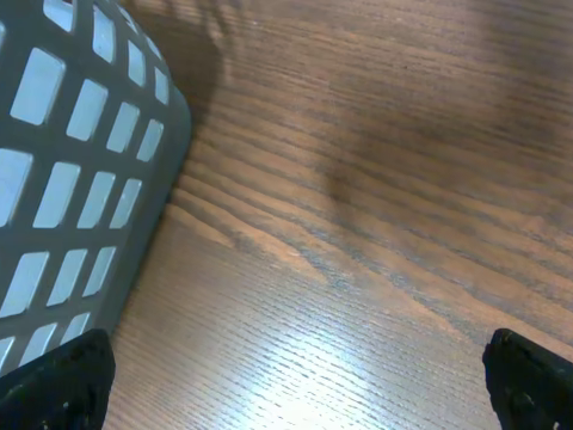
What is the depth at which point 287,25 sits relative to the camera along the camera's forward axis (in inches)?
9.12

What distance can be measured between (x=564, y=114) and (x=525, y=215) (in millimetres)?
54

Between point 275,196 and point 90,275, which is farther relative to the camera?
point 275,196

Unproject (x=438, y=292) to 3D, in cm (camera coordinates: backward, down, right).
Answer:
(-19.8, 4.0, 7.9)

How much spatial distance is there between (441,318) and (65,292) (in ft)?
0.586

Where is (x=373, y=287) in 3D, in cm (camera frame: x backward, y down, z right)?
(-20.6, 3.9, 4.6)

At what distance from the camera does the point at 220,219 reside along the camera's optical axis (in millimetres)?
232

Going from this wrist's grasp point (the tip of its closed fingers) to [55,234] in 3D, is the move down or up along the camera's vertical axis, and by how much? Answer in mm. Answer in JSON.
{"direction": "up", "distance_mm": 27}

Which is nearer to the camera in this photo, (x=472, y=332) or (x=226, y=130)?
(x=472, y=332)

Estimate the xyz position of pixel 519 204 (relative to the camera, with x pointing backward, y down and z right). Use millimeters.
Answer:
(-192, -5, 118)

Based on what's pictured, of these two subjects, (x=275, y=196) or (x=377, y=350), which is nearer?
(x=377, y=350)

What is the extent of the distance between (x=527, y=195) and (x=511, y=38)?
8.3 centimetres

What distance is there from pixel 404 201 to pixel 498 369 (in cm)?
12.9

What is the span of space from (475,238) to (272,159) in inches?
4.64

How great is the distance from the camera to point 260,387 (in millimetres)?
217

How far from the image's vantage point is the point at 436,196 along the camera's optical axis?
20.2cm

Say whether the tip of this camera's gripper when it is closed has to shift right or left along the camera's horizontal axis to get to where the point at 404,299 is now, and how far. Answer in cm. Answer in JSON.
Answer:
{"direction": "right", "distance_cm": 6.1}

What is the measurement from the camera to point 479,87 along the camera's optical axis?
20.1cm

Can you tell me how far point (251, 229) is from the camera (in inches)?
8.91

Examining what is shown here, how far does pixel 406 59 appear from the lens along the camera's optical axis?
21.2 centimetres

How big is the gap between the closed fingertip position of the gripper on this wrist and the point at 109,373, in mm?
47

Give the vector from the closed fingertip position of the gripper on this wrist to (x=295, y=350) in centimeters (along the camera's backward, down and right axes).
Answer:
(-11.8, 4.1, 0.4)

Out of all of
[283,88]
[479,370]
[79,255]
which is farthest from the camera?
[283,88]

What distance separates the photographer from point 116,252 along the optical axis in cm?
19.8

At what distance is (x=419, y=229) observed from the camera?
0.203 metres

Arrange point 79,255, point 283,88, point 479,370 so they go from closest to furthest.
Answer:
point 79,255
point 479,370
point 283,88
